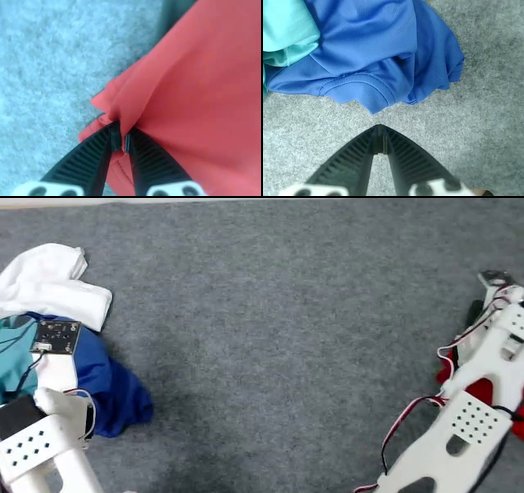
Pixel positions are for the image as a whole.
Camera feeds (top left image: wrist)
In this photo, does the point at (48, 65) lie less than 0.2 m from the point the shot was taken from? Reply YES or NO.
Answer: YES
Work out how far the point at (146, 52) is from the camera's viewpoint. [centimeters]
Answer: 9.9 cm
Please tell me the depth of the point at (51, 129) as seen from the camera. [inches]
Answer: 5.0 in
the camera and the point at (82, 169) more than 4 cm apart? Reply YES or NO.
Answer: YES
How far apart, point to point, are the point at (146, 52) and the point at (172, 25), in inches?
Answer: 0.7 in
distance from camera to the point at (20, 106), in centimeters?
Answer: 12.0 cm
